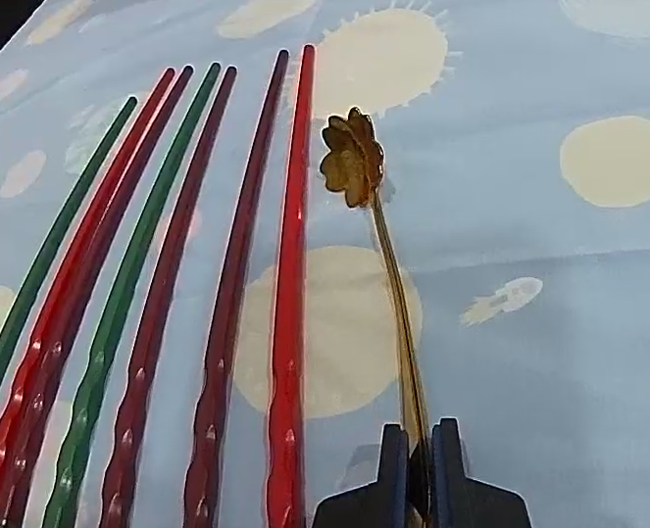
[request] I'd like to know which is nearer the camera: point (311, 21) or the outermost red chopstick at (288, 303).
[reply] The outermost red chopstick at (288, 303).
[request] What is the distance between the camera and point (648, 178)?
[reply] Approx. 5.6 in.
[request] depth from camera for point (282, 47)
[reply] Approx. 9.7 in.
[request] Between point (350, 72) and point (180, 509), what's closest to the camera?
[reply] Point (180, 509).
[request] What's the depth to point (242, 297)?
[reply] Approx. 6.7 in.
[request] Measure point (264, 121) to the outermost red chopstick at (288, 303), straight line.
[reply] Approx. 3.2 in.
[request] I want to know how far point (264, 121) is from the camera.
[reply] Approx. 8.5 in.
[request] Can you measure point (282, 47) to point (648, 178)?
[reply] Approx. 6.3 in.
